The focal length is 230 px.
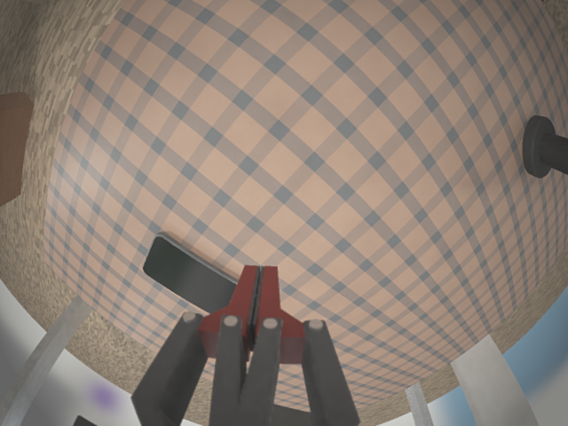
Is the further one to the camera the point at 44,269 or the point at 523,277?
the point at 44,269

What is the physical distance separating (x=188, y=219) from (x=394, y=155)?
21.9cm

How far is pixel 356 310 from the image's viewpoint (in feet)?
0.926

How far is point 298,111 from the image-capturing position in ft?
0.611

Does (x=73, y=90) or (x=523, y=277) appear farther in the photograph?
(x=73, y=90)

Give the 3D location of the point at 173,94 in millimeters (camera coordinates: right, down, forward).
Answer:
(-103, -111, 178)

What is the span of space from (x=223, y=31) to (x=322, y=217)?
0.668 feet

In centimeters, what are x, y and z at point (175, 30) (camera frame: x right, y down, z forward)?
(-10.2, -17.2, 15.1)

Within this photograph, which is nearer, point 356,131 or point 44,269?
point 356,131

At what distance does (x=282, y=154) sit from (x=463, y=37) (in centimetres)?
24.4

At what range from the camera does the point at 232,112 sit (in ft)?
0.613

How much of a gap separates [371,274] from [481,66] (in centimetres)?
28.4

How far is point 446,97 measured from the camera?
0.170m

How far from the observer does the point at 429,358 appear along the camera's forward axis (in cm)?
36.2

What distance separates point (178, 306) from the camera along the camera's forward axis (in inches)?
11.36

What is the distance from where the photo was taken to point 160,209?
22.7cm

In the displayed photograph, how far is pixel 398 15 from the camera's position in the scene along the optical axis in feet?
0.461
